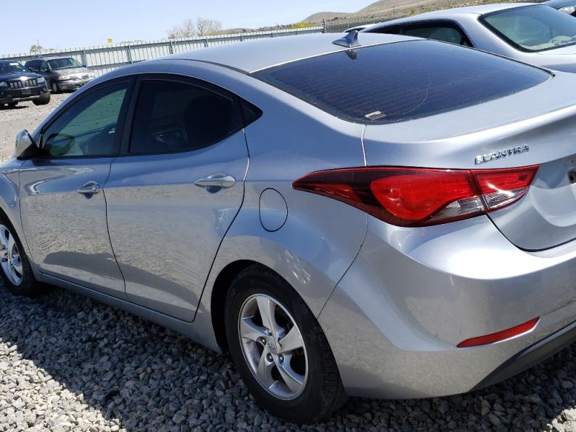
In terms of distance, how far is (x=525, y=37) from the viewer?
6419mm

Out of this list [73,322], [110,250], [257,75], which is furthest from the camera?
[73,322]

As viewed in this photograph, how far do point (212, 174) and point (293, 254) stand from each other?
668 mm

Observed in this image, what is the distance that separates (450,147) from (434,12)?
513 centimetres

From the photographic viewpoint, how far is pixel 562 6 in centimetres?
1209

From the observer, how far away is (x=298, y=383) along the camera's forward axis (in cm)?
297

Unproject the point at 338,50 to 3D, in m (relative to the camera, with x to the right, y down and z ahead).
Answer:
(0.26, -0.85, 3.49)

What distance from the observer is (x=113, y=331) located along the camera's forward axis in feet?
14.7

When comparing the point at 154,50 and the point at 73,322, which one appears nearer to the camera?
the point at 73,322

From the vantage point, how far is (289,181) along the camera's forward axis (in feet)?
8.95

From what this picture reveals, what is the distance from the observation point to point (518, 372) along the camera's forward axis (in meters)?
2.48

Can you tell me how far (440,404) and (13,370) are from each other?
2.52 m

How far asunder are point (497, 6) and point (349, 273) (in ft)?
17.7

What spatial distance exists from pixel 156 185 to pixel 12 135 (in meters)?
14.8

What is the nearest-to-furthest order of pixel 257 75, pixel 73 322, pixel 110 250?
1. pixel 257 75
2. pixel 110 250
3. pixel 73 322

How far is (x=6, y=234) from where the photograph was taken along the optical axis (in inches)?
211

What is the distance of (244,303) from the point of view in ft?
10.0

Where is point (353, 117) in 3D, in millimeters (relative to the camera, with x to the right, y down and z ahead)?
(265, -399, 2750)

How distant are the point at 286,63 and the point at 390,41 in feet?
2.36

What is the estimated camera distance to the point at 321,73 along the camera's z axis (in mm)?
3190

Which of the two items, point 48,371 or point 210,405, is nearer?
point 210,405

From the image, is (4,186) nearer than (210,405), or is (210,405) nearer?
(210,405)

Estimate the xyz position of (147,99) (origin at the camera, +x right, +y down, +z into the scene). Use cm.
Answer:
(-75, -63, 376)
